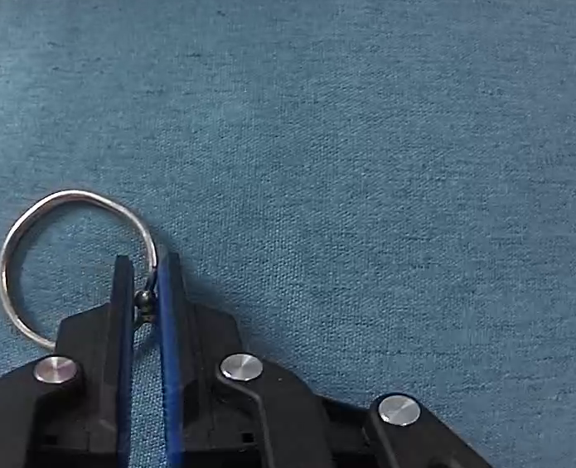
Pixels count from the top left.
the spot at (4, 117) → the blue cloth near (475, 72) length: 5.8 in
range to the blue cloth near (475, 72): 5.5 in
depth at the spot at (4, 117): 5.6 in
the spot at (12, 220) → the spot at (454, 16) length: 5.9 in
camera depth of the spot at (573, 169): 5.3 in
